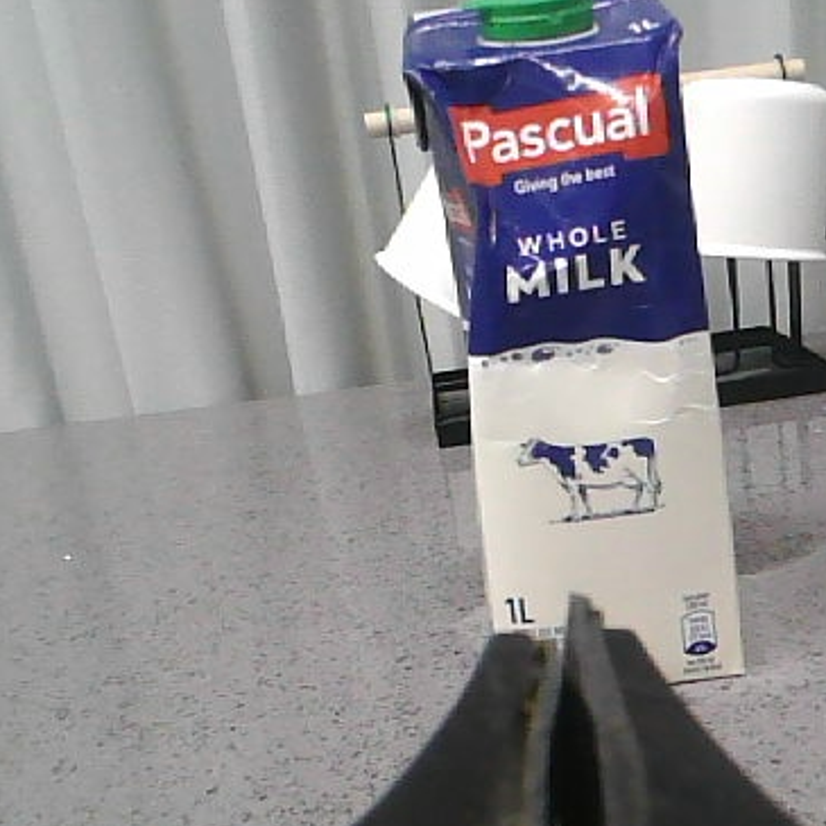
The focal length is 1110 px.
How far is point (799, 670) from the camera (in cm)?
34.2
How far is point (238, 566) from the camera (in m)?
0.48
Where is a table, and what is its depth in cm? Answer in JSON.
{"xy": [105, 634], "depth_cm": 43.1}
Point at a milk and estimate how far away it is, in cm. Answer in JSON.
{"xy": [584, 340], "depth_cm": 30.1}
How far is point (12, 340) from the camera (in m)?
0.77
